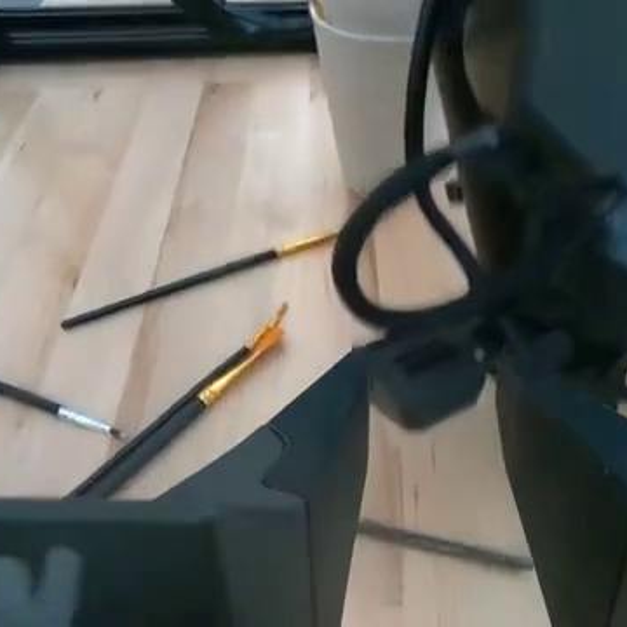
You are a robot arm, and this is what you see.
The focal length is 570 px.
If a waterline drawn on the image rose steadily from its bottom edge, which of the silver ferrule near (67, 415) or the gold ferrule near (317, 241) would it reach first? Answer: The silver ferrule.
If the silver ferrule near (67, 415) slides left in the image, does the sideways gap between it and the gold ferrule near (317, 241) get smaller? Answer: No.
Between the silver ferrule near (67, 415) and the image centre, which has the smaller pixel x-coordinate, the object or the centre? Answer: The object.
